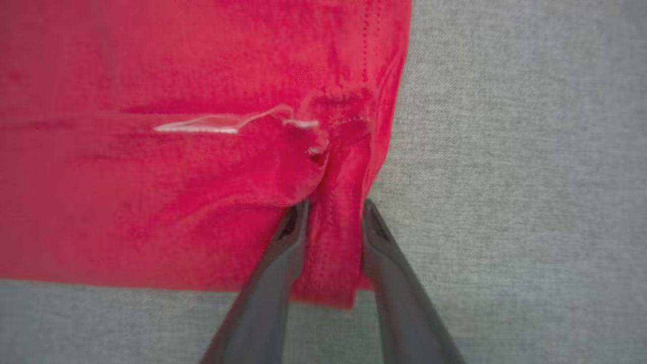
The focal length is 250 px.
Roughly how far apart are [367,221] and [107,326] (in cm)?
12.0

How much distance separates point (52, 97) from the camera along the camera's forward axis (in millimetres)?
94

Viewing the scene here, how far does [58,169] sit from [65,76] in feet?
0.122

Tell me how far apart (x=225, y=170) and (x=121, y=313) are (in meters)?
0.078

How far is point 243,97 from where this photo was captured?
3.67 inches

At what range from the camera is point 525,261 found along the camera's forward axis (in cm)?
9.9

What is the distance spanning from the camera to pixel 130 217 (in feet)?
0.309

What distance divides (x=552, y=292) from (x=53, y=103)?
0.217 metres

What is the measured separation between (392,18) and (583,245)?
120 millimetres

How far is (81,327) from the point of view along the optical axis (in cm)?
10.3

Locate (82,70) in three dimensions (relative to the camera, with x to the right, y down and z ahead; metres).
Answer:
(-0.095, -0.044, 0.094)

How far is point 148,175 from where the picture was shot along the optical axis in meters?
0.094

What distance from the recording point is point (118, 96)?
0.308 ft

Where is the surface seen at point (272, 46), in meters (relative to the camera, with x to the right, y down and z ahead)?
(-0.019, -0.051, 0.093)

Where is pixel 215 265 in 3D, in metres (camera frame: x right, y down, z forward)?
(-0.041, 0.032, 0.095)

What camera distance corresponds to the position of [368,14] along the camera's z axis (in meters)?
0.092

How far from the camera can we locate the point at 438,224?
99 millimetres

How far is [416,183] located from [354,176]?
0.088 ft
